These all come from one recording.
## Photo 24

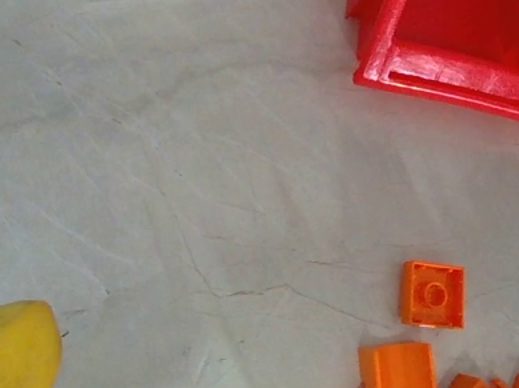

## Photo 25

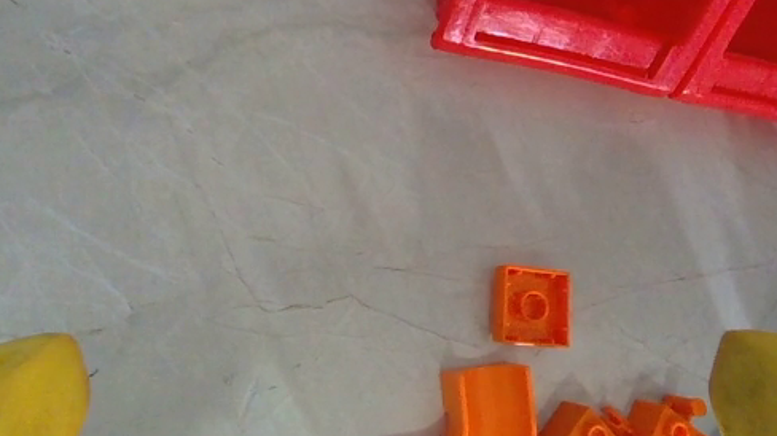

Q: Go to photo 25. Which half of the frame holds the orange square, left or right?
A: Right.
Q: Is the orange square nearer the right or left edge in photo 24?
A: Right.
